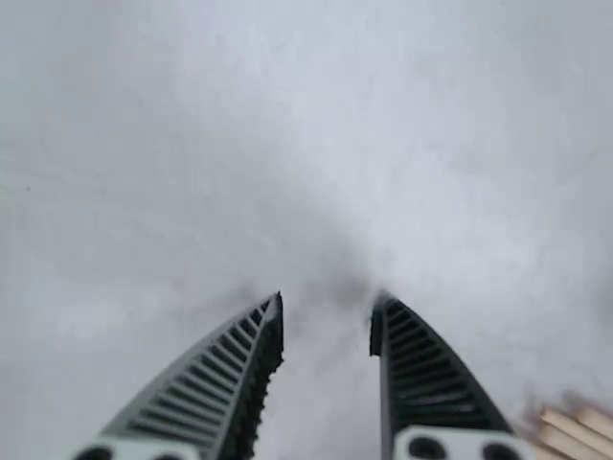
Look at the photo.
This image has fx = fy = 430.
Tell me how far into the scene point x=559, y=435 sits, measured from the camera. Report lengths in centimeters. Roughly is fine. 12 centimeters
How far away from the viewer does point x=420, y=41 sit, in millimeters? 99 millimeters
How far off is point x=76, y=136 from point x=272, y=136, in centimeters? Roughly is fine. 5 centimeters
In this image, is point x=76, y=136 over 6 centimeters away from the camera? yes
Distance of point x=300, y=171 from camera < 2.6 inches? no
